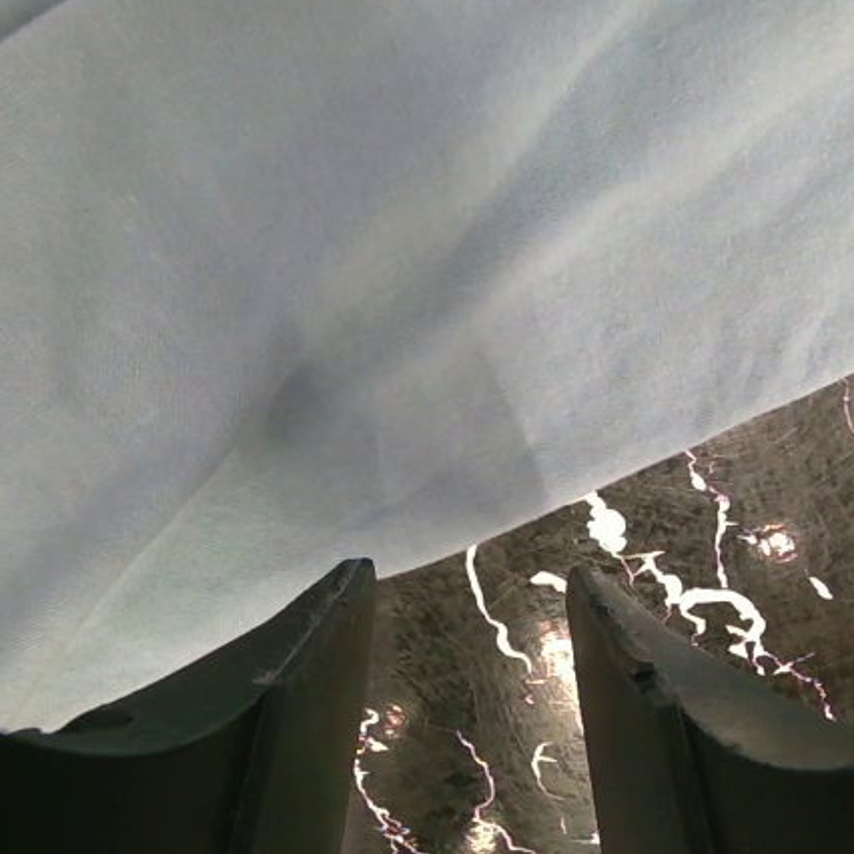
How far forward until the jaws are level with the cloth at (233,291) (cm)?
3.8 cm
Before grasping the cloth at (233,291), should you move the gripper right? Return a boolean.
false
